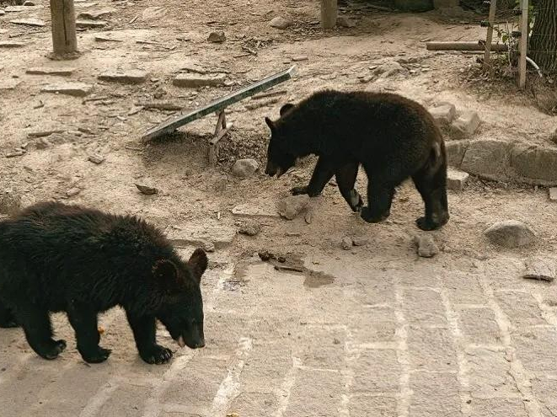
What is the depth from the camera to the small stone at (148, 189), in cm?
832.8
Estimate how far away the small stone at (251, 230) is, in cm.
765.6
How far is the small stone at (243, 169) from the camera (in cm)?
875.8
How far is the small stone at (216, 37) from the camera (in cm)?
1260.9
